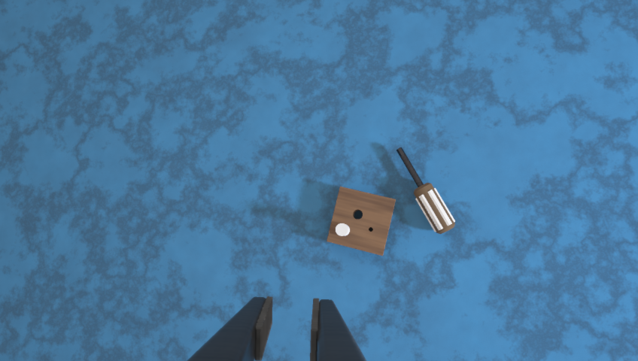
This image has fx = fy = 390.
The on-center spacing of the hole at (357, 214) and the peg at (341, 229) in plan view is 25 mm.
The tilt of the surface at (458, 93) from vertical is 90°.
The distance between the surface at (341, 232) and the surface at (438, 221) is 114 mm.
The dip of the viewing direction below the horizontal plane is 78°.
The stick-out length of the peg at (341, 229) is 29 mm.
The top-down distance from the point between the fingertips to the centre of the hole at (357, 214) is 54 mm.
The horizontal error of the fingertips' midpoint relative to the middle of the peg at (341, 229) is 36 mm.
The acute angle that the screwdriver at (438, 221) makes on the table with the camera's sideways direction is 62°.
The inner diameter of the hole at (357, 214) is 12 mm.
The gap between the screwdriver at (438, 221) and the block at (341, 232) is 23 mm.
